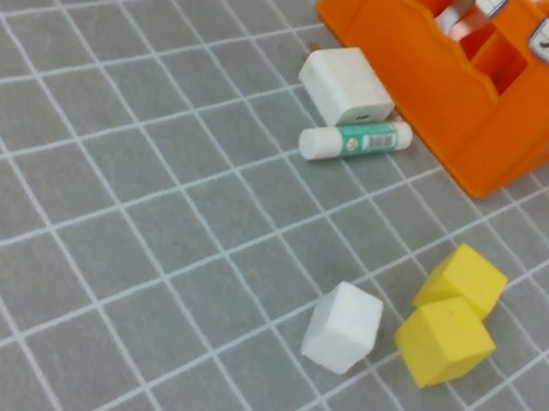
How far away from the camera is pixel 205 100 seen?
1.588 ft

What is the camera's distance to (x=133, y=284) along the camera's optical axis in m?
0.39

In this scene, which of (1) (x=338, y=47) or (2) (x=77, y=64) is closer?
(2) (x=77, y=64)

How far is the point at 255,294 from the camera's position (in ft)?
1.36

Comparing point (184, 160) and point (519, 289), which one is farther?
point (519, 289)

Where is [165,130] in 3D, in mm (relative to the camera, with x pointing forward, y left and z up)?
(459, 64, 44)

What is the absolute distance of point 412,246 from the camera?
0.48 meters

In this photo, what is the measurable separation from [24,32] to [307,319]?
23.4 cm

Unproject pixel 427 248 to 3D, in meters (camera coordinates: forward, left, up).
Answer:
(0.484, -0.098, -0.028)

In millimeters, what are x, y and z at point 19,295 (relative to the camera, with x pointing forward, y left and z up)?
(368, 119, -43)

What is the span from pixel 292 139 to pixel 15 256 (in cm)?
19.0

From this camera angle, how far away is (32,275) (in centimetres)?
37.6

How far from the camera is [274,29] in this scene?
0.55 metres

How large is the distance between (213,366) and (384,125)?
0.21 metres

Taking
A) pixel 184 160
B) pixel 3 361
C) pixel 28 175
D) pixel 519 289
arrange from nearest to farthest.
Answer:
pixel 3 361 → pixel 28 175 → pixel 184 160 → pixel 519 289

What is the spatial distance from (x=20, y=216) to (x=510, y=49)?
31.5 centimetres

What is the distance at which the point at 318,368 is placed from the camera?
0.40 m

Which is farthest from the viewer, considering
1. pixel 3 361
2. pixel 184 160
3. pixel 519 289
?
pixel 519 289

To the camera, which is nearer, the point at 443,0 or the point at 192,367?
the point at 192,367

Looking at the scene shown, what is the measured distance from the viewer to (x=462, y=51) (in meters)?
0.51

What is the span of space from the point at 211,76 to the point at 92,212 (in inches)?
5.35

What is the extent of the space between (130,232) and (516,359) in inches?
9.56

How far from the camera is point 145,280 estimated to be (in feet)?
1.30
